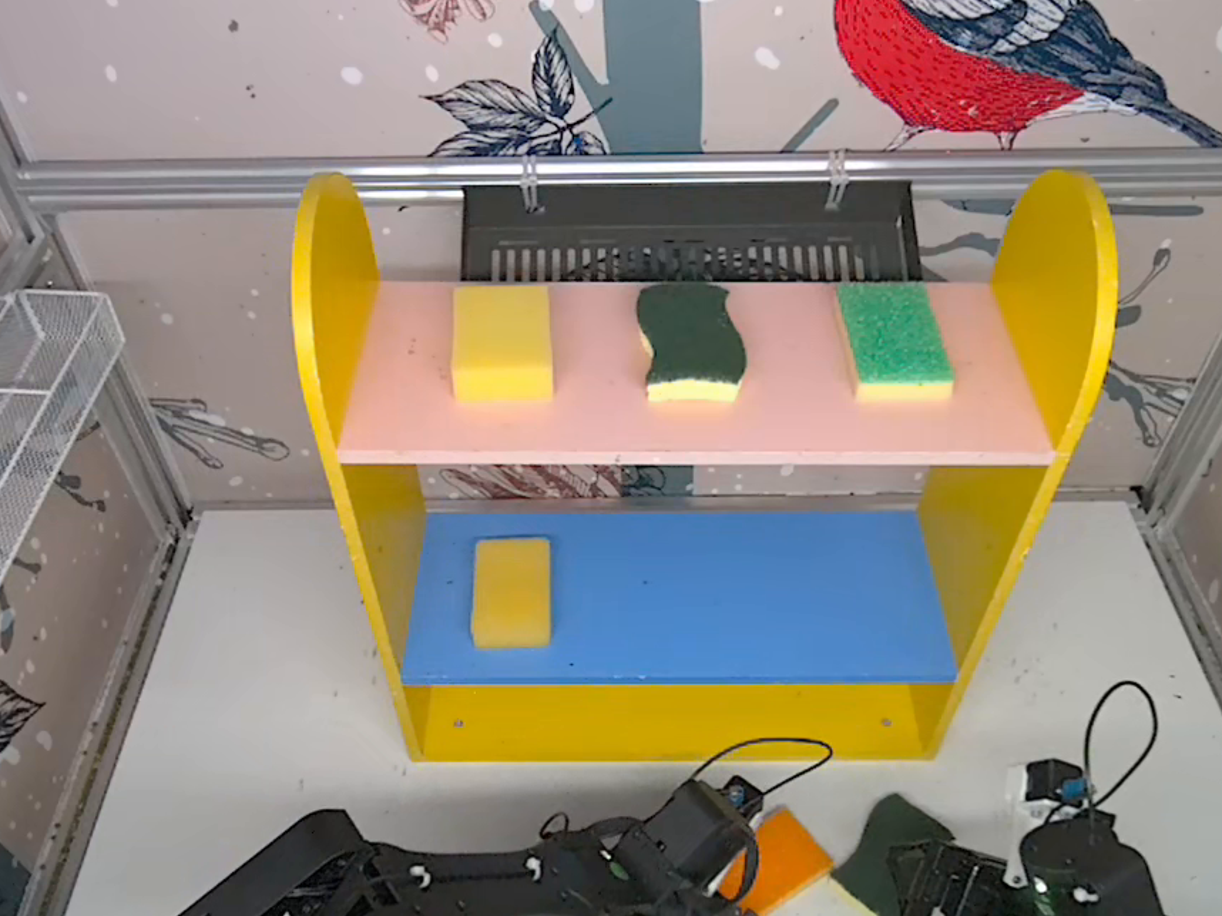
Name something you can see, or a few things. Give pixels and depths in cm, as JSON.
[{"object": "yellow orange-tinted sponge", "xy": [510, 576], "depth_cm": 94.6}]
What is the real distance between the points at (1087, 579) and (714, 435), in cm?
63.8
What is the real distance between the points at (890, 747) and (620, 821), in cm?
38.5
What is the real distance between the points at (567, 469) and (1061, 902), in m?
0.79
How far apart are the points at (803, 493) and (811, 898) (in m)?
0.53
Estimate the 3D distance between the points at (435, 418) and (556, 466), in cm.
50.7
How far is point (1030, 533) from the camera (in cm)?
76.0
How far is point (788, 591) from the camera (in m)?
0.96
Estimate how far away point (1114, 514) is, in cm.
123.0
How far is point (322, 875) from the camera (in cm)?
49.5
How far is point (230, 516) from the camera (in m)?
1.26
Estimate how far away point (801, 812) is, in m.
0.97
